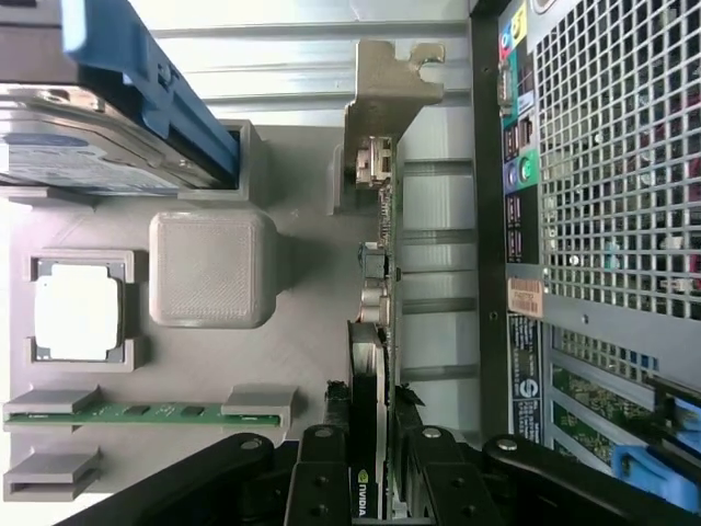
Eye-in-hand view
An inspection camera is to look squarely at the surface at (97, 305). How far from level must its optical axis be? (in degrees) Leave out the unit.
87
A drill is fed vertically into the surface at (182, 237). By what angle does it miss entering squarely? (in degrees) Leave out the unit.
3
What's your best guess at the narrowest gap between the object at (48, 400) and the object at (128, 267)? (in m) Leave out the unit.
0.010
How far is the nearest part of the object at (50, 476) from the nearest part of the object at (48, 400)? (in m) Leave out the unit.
0.029
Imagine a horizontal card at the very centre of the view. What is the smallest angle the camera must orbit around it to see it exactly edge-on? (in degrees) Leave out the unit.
88
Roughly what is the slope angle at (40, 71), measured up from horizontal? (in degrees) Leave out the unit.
2
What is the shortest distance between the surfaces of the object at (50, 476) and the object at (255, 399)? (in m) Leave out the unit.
0.080
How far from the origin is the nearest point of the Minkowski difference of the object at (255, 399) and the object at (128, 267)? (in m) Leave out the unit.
0.050
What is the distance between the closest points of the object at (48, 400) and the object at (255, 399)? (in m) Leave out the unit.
0.072
